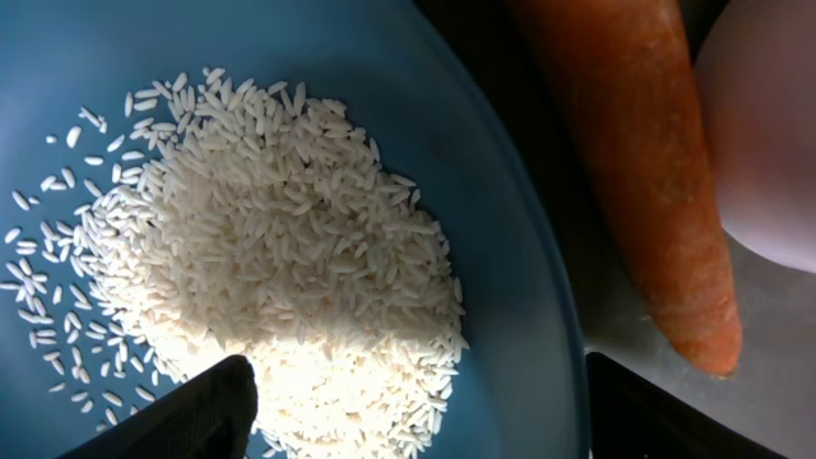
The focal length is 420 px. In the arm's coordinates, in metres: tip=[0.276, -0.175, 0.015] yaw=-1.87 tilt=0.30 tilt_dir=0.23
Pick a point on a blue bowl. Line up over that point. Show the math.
Blue bowl: at (86, 50)
Where the gripper would land: (416, 347)
Gap right in the image ~ -0.091 m
Gap up in the image ~ 0.077 m
Image right, in the arm's axes = (cos(yaw), sin(yaw)) = (cos(-1.87), sin(-1.87)) = (-0.295, -0.956)
Image up, in the arm's axes = (-sin(yaw), cos(yaw)) = (0.956, -0.295)
Move = gap right * image right + gap up * image up = -0.091 * (-0.295, -0.956) + 0.077 * (0.956, -0.295) = (0.100, 0.064) m
Target = tip + move = (0.276, -0.175) + (0.100, 0.064) = (0.376, -0.111) m
Length of the move = sqrt(0.100**2 + 0.064**2) = 0.119 m
Lined up before moving (within 0.02 m)? 0.119 >= 0.02, so no
